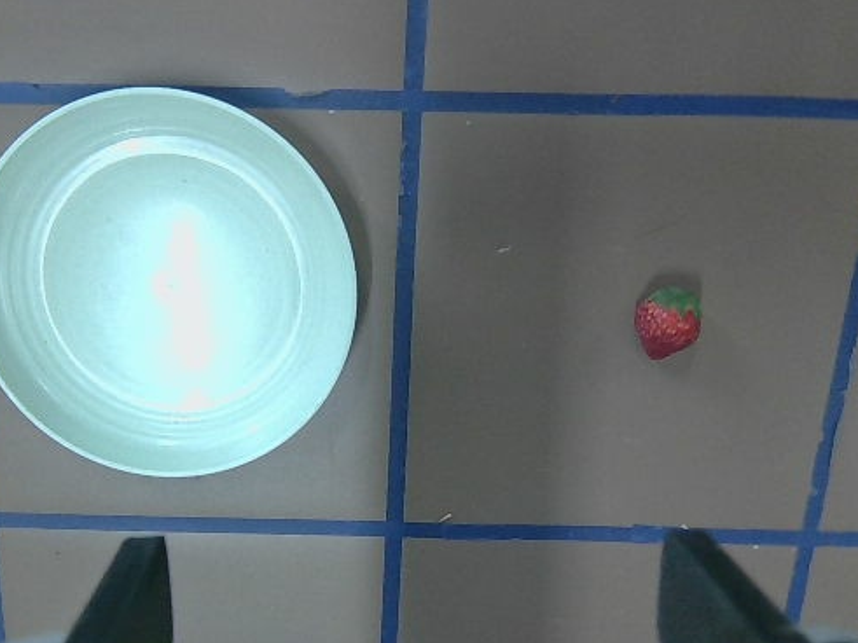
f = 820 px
Please report the distance between the lens and the plate at (159, 275). Tell me briefly.
Answer:
Depth: 42.7 cm.
Work out how far the plate at (159, 275) is from the small red strawberry at (668, 315). Tell me briefly.
Answer:
roughly 26.1 cm
what is distance of the small red strawberry at (668, 315) to the camera
Tell me briefly.
Answer:
Somewhere near 41.2 cm.
For a two-finger grasp, how wide is the small red strawberry at (668, 315)? Tell me briefly.
Answer:
Best guess: 3.1 cm.
